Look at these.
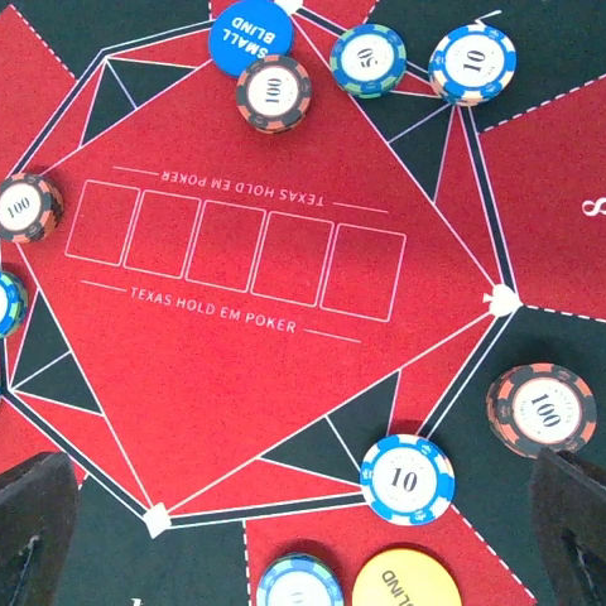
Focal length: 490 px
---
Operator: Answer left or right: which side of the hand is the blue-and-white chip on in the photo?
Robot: right
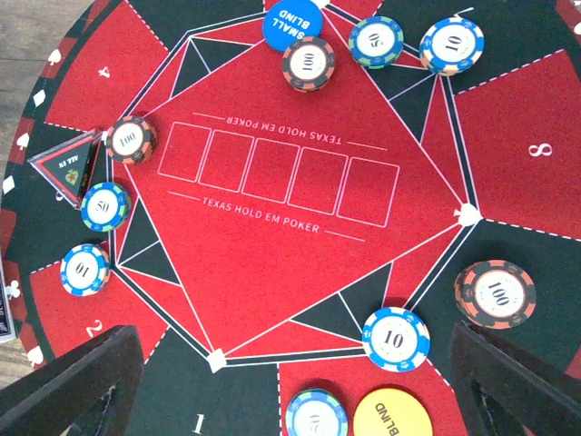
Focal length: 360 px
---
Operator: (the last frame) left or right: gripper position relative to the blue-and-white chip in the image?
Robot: left
